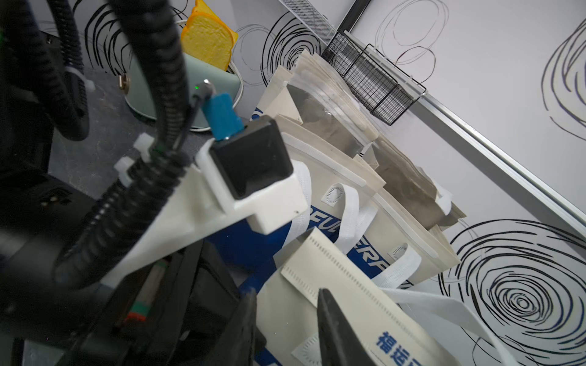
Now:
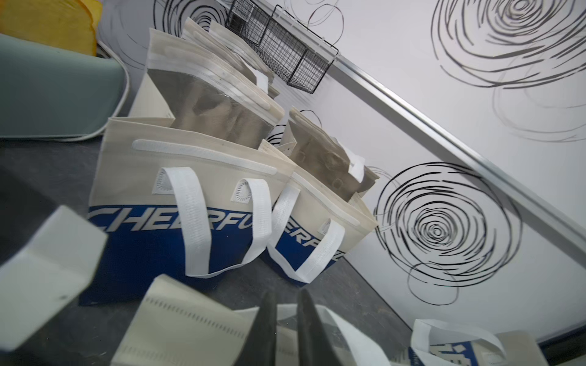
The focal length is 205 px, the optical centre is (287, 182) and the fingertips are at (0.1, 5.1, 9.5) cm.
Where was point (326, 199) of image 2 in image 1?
[404, 224]
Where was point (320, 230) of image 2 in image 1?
[391, 253]
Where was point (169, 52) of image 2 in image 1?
[303, 74]
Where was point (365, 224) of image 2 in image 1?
[445, 258]
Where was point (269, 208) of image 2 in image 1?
[356, 214]
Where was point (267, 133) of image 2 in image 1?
[355, 151]
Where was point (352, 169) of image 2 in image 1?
[439, 200]
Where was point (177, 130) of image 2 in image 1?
[307, 131]
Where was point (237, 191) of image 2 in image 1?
[328, 193]
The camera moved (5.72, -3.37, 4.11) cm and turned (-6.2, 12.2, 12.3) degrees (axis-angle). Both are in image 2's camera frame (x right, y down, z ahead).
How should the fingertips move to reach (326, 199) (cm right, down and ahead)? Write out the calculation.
Same point in image 1: (404, 224)
Lens distortion: small
Without the rotation = (404, 224) rotated by (6.2, -12.2, -12.3) degrees = (354, 180)
Disparity in x = 354 − 326 = 28 px
Pixels from centre = 354 − 287 = 67 px
Depth = (focal length × move right − pixels from centre × move ahead) ÷ disparity = (205 × 5.72 − 67 × 4.11) ÷ 28 = (1172.6 − 275.37) ÷ 28 = 897.23 ÷ 28 = 32.0 cm
Right of the camera = (x − centre x) × depth ÷ focal length = (326 − 287) × 32.0 ÷ 205 = 6.1 cm
Down from the camera = (y − centre y) × depth ÷ focal length = (199 − 182) × 32.0 ÷ 205 = 2.7 cm
Offset = (right, down, depth) − fingertips = (6.1, 2.7, 32.0) − (0.1, 5.1, 9.5) = (6.0, -2.4, 22.5) cm
If I closed now, would that point be between the fingertips? no
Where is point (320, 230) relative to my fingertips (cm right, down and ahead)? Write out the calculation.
Same point in image 1: (391, 253)
Lens distortion: small
Without the rotation = (391, 253) rotated by (6.2, -12.2, -12.3) degrees = (348, 208)
Disparity in x = 348 − 320 = 28 px
Pixels from centre = 348 − 287 = 61 px
Depth = (focal length × move right − pixels from centre × move ahead) ÷ disparity = (205 × 5.72 − 61 × 4.11) ÷ 28 = (1172.6 − 250.71) ÷ 28 = 921.89 ÷ 28 = 32.9 cm
Right of the camera ≈ 5.3 cm
Down from the camera ≈ 7.1 cm
Offset = (right, down, depth) − fingertips = (5.3, 7.1, 32.9) − (0.1, 5.1, 9.5) = (5.2, 2.0, 23.4) cm
If I closed now, would that point be between the fingertips? no
